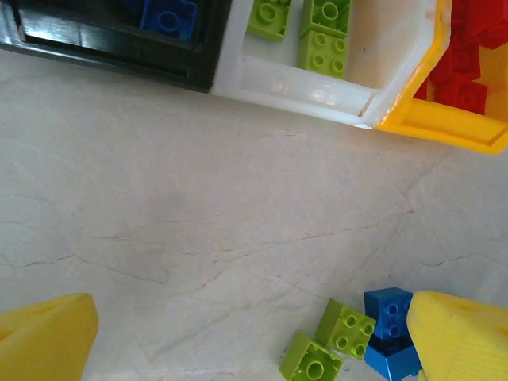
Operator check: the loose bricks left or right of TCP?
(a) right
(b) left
(a) right
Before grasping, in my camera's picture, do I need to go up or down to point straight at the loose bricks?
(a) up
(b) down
(b) down
